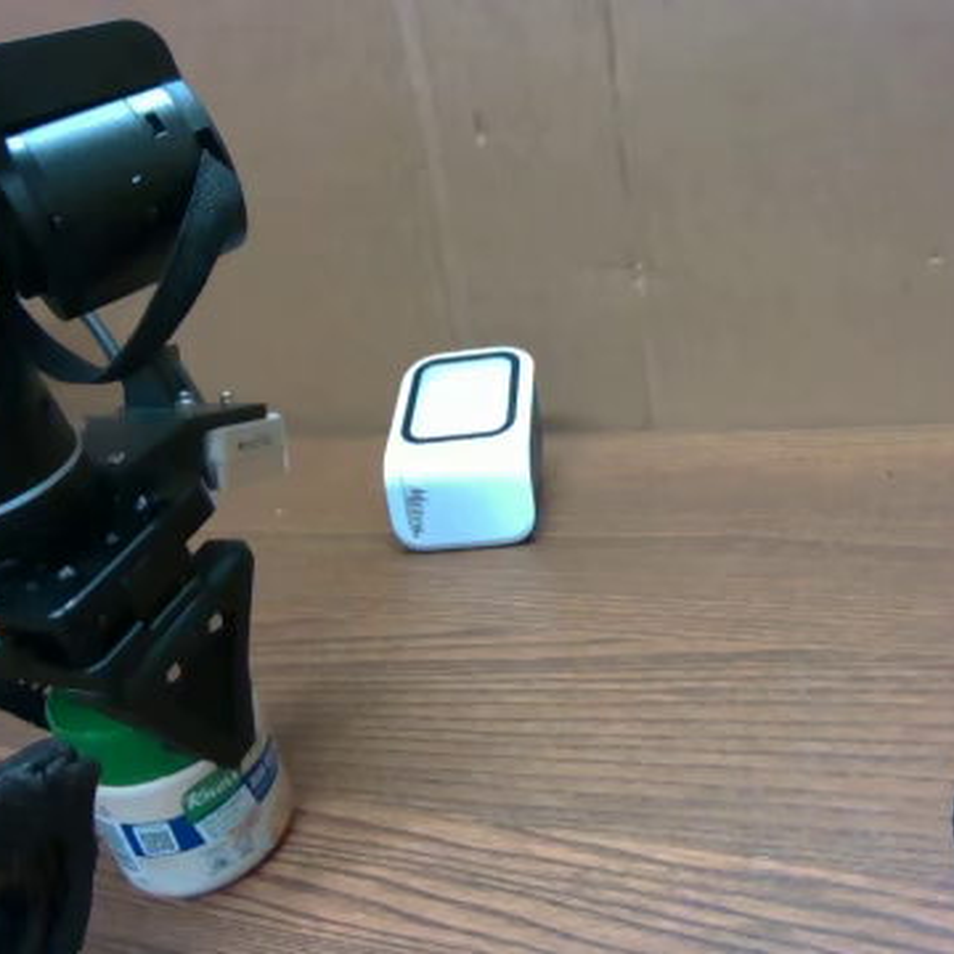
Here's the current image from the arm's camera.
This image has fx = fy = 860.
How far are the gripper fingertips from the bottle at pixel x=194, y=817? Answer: 25.2 cm
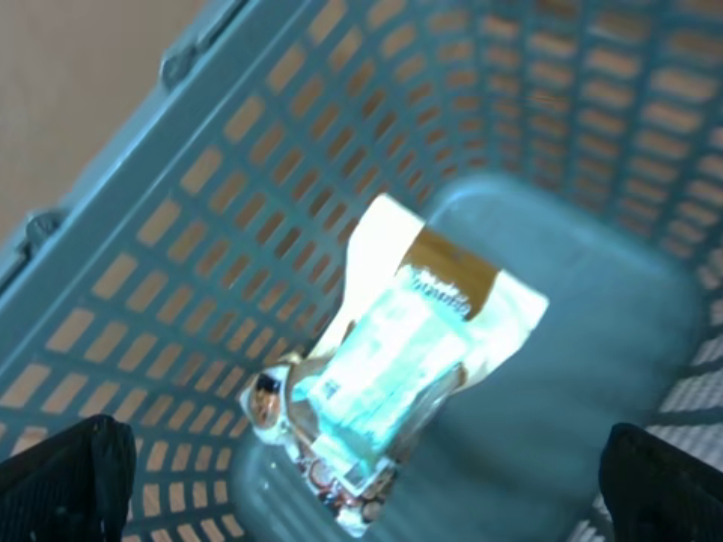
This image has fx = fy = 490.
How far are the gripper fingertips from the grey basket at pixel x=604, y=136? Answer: 27.4 cm
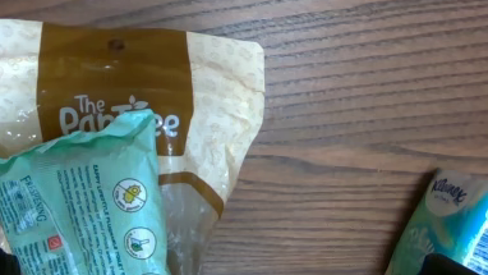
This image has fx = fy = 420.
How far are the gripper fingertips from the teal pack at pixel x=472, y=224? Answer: 15.8 cm
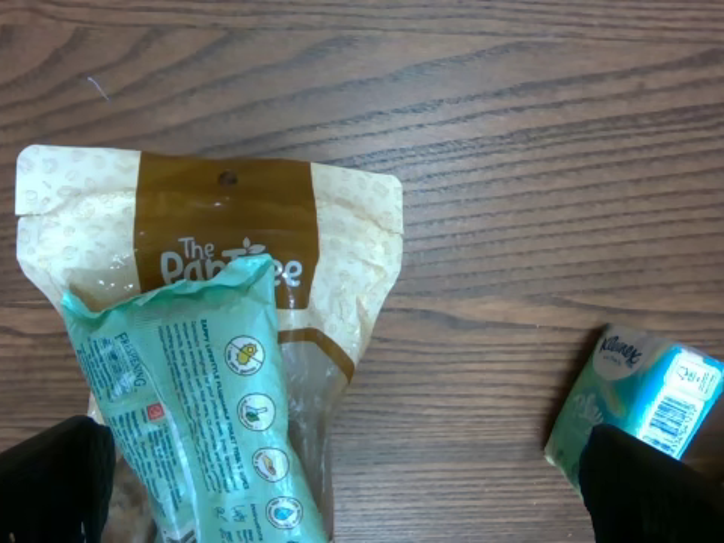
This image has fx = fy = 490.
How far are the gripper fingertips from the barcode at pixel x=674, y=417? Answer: 16.4 cm
